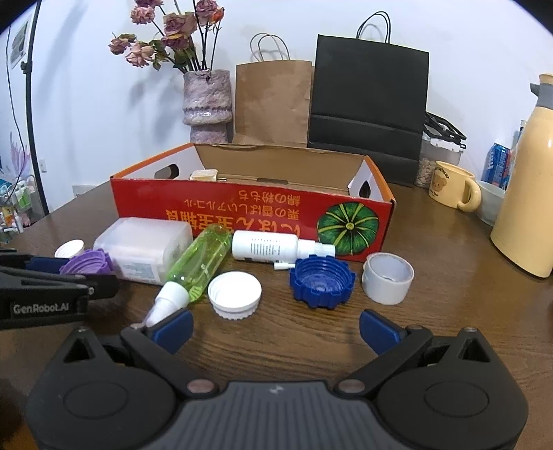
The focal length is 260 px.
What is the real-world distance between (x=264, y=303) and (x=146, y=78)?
0.888 m

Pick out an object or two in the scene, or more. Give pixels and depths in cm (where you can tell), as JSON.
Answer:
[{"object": "grey ring", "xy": [388, 277]}, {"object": "green bottle", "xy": [199, 265], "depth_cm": 20.3}, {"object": "white spray bottle", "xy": [270, 248], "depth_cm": 23.7}, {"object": "translucent plastic box", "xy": [143, 248], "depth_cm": 20.0}, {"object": "yellow mug", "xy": [453, 189], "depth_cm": 42.1}, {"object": "cream thermos", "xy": [529, 194]}]

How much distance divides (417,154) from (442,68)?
0.285 m

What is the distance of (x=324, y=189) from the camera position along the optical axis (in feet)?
1.455

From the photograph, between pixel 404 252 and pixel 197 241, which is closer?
pixel 197 241

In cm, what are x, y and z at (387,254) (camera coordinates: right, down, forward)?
(10.4, 0.5, 22.8)

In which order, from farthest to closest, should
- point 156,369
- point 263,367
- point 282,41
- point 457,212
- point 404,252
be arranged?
point 282,41 → point 457,212 → point 404,252 → point 263,367 → point 156,369

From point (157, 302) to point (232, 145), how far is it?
0.361 metres

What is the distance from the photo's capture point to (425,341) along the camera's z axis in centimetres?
7.5

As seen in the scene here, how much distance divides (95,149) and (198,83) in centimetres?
69.2

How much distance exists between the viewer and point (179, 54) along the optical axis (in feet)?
1.610

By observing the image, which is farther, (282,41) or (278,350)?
(282,41)

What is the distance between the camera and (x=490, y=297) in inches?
8.38

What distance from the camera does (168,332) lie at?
101 mm

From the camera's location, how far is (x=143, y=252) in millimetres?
197

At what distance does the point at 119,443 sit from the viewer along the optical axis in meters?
0.031

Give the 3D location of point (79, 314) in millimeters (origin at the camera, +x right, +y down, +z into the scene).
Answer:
(-108, 35, 106)

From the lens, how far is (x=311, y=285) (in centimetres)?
20.8
